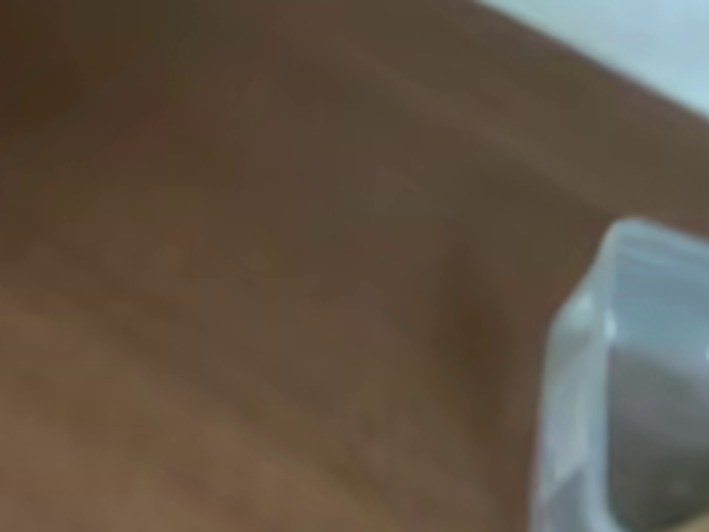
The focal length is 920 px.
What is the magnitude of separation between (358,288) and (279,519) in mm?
148

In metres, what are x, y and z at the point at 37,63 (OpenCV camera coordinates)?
(-0.208, -0.133, 0.588)

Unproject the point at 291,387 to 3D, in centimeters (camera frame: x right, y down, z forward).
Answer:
(-3.5, 6.6, 51.6)

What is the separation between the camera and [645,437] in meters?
0.56

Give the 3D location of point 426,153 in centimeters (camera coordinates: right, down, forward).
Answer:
(5.0, -7.9, 63.3)

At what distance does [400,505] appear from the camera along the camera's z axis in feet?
1.63

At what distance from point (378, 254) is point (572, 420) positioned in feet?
0.54

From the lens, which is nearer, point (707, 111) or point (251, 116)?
point (251, 116)

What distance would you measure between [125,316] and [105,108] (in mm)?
152

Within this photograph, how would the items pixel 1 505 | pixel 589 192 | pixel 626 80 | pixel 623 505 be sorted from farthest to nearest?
pixel 626 80 → pixel 589 192 → pixel 623 505 → pixel 1 505

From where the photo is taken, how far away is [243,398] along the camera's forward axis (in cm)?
50.4

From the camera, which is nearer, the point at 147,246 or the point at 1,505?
the point at 1,505

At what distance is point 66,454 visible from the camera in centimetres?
46.5

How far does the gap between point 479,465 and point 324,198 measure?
0.627ft

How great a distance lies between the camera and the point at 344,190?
0.60 meters

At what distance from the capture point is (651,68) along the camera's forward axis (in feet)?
2.40

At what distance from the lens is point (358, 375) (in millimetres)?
530

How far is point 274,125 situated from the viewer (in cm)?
61.2

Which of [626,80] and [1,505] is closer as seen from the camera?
[1,505]

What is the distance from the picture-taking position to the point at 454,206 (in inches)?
24.22

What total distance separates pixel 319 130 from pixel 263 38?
0.300ft

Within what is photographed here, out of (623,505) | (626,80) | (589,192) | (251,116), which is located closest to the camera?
(623,505)

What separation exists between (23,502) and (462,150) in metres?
0.36
